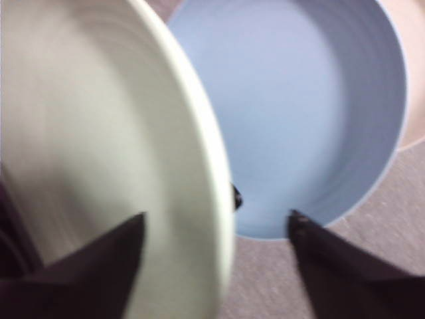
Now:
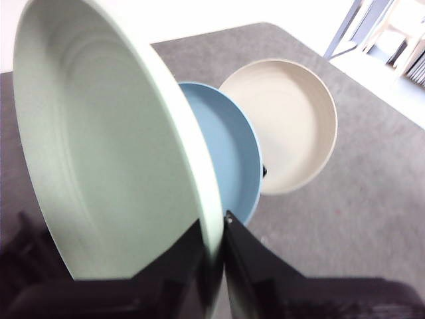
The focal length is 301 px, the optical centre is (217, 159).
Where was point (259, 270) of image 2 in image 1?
on the gripper
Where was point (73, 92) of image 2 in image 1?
out of view
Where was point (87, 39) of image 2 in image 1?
out of view
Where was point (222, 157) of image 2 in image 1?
[319, 91]
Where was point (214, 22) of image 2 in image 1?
out of view
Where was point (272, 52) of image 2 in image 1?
out of view
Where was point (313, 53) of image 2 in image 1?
out of view
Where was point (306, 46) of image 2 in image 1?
out of view
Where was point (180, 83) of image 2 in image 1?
out of view
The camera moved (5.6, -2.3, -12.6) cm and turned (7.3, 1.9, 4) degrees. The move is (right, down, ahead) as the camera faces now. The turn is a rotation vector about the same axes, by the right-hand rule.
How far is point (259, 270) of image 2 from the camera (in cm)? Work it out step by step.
In image 1: it moves with the camera, so can't triangulate
Estimated depth ~ 8.2 cm
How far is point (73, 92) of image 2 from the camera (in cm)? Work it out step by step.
In image 1: out of view, so can't triangulate
Estimated depth ~ 18.8 cm
